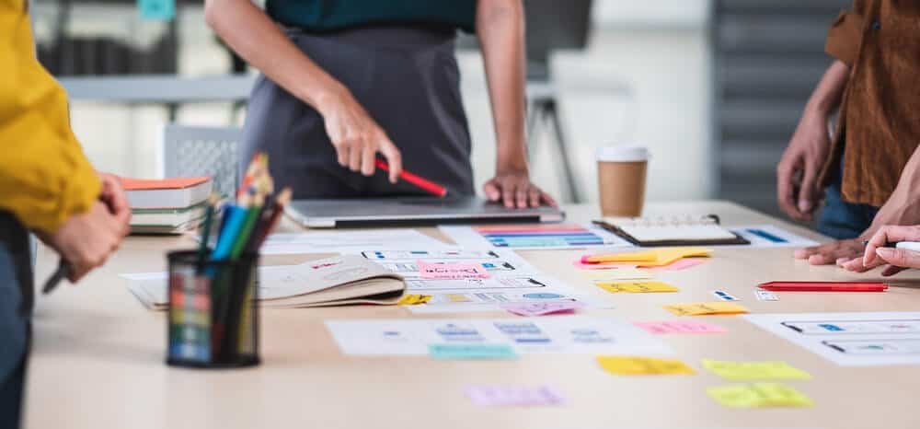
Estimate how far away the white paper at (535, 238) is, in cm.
251.2
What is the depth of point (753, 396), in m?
1.614
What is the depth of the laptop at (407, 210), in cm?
269.0
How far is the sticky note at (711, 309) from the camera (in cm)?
194.5
